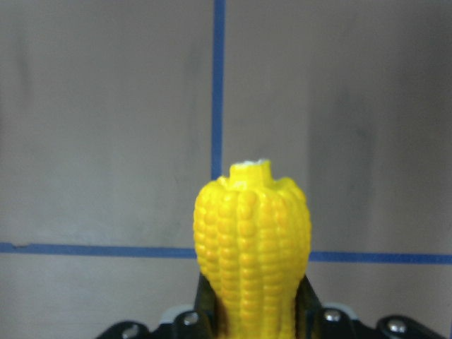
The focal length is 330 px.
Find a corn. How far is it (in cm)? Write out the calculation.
Pixel: (251, 225)
Edge pixels: (195, 249), (309, 249)
Span in pixels = 309 - 195 = 114 px
Actual span ≈ 4.5 cm
Depth = focal length × actual span / span in pixels = 330 × 4.5 / 114 = 13.0 cm
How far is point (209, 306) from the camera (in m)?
0.12
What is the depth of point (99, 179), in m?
0.29
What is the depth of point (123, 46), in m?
0.28
